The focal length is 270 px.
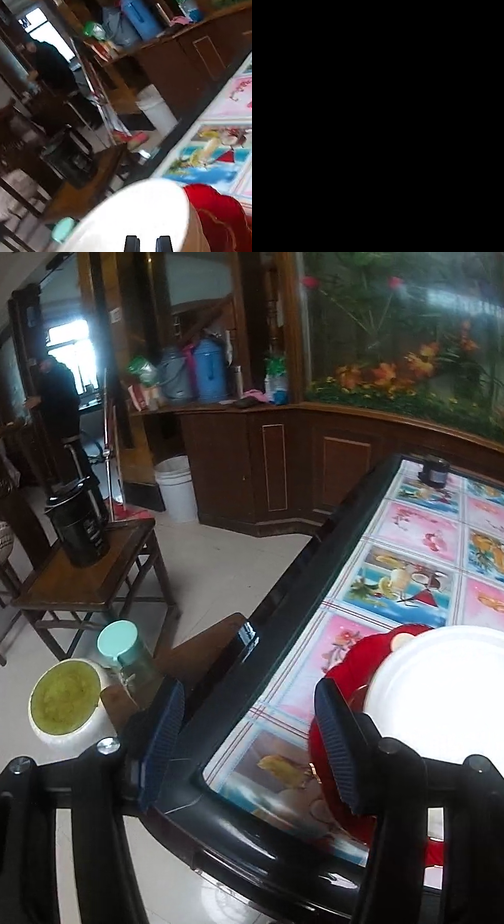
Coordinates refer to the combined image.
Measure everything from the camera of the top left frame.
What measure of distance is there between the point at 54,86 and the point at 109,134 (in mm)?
1433

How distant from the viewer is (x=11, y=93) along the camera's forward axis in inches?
188.20

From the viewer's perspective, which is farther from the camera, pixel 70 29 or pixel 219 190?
pixel 70 29

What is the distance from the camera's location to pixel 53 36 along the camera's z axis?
14.267 ft

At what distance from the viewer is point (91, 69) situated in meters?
2.30

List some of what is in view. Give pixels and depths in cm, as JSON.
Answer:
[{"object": "white bowl", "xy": [119, 211], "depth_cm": 22.1}, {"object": "red plate", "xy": [230, 239], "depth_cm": 19.4}]

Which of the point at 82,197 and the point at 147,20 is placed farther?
the point at 147,20

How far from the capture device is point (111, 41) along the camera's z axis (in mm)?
1908

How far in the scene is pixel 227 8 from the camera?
1.28 metres

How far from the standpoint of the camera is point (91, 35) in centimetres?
199.4

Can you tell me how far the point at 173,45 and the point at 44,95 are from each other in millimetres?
2821

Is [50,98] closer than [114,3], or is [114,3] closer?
[114,3]

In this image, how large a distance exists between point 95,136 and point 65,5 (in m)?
1.56

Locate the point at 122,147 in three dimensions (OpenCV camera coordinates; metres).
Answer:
(-0.017, 0.101, 1.238)

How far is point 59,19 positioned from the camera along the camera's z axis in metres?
2.15

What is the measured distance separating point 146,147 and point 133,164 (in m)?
0.91

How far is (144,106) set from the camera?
208.8 cm

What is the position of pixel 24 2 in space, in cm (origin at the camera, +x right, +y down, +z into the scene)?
(-178.7, -226.7, 419.4)
